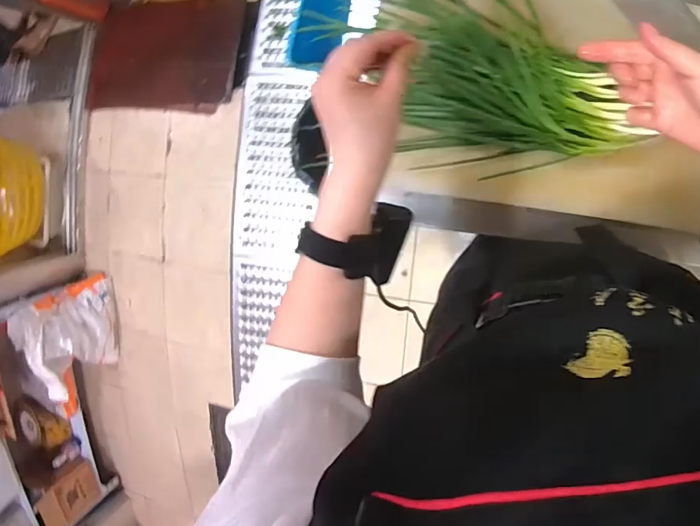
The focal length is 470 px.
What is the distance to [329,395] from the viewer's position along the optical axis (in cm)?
34.2

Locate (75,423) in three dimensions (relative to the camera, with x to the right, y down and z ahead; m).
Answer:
(-1.154, 0.626, 1.607)

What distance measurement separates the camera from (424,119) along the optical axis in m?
0.513

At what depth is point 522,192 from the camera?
495mm

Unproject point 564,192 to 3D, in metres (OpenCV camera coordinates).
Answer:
(0.229, -0.078, 0.469)

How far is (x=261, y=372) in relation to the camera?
1.243 feet

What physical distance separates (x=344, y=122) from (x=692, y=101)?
25.3 cm

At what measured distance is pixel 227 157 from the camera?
56.37 inches

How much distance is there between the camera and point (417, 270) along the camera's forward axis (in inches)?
53.21

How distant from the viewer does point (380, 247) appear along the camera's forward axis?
16.20 inches

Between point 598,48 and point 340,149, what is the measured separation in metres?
0.206

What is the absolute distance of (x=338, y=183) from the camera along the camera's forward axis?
350 millimetres

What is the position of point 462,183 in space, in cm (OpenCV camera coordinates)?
(12.8, -9.2, 52.9)

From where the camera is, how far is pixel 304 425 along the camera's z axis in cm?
29.8
